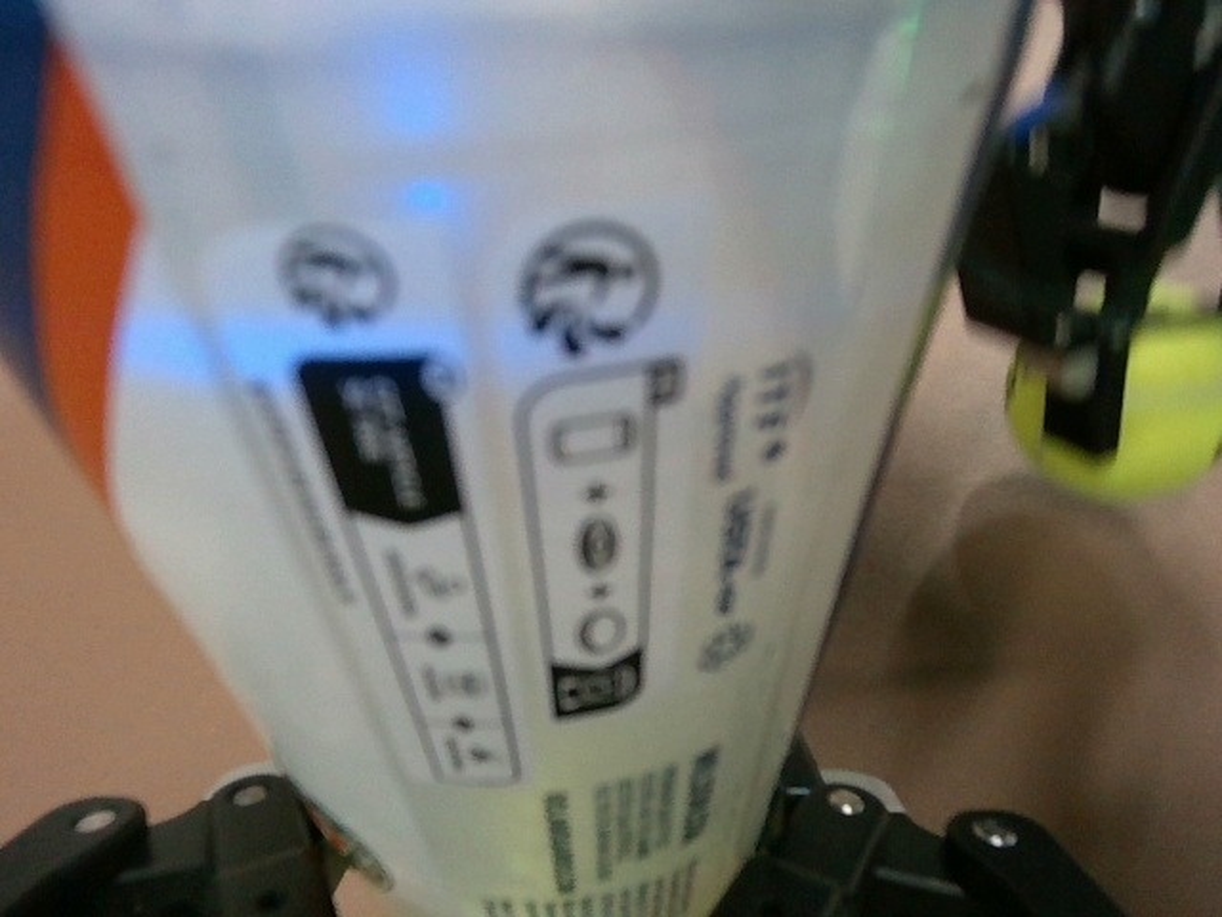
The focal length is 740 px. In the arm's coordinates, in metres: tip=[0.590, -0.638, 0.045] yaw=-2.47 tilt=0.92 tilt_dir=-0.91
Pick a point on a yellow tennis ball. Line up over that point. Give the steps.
Yellow tennis ball: at (1173, 381)
Spot straight below the gripper: (580, 833)
Error right in the picture ≈ 0.164 m
Error up in the picture ≈ 0.083 m
Picture right, in the arm's axes = (cos(yaw), sin(yaw)) = (cos(-2.47), sin(-2.47)) = (-0.783, -0.622)
Picture up, in the arm's axes = (-sin(yaw), cos(yaw)) = (0.622, -0.783)
Move = error right × picture right + error up × picture up = 0.164 × (-0.783, -0.622) + 0.083 × (0.622, -0.783) = (-0.077, -0.167) m
Target = tip + move = (0.590, -0.638) + (-0.077, -0.167) = (0.513, -0.805) m
Distance to move = √((-0.077)² + (-0.167)²) = 0.184 m
Already lined up (within 0.02 m)? 0.184 ≥ 0.02, so no
